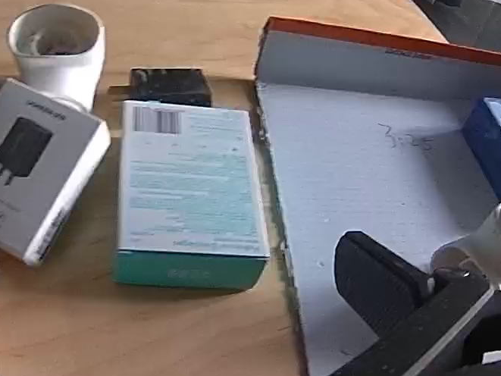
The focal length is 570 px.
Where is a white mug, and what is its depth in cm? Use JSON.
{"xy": [54, 41], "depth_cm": 31.9}
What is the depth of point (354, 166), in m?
0.334
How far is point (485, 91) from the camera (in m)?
0.387
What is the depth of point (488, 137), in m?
0.340
